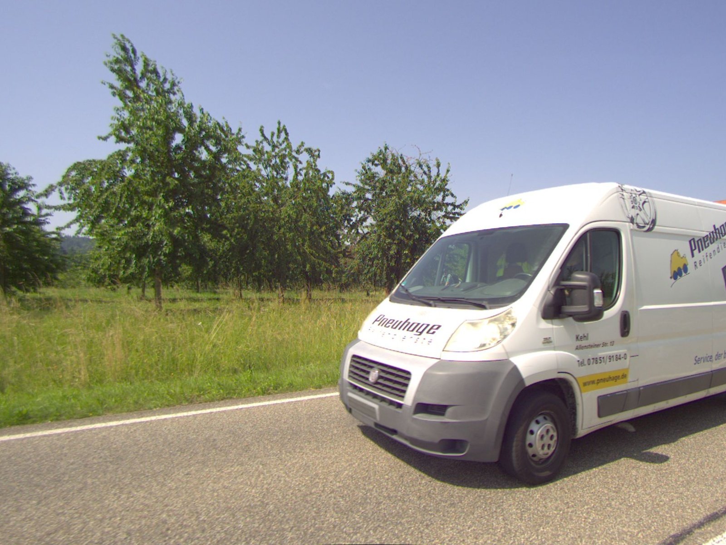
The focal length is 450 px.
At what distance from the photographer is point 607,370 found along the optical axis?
149 inches

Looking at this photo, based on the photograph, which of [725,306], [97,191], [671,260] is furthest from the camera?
[97,191]

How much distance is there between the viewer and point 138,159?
50.3 ft

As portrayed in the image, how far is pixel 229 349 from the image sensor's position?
891 cm

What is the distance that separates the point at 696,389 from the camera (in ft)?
14.9

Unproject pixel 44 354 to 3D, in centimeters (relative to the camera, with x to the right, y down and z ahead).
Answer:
(-513, 126, 731)

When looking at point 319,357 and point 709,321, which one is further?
point 319,357

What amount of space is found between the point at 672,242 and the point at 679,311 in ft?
2.19

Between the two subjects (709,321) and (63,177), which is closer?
(709,321)

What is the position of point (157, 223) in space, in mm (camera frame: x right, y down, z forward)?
(-6269, -1422, 13789)

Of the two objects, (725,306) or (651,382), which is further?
(725,306)

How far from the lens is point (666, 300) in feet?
12.6

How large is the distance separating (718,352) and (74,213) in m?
17.9

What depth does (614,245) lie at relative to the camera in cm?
536

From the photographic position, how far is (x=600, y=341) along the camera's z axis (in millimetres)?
3823

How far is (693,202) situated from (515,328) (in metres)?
2.45

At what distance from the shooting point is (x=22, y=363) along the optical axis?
6.89 metres

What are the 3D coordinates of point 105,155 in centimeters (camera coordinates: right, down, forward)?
(-876, -382, 1548)

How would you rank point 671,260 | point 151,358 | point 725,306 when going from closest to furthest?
point 671,260
point 725,306
point 151,358

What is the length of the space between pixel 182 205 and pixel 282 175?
5582mm

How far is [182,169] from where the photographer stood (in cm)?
1504

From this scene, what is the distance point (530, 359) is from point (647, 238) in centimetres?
173

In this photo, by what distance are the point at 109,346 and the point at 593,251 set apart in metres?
7.48
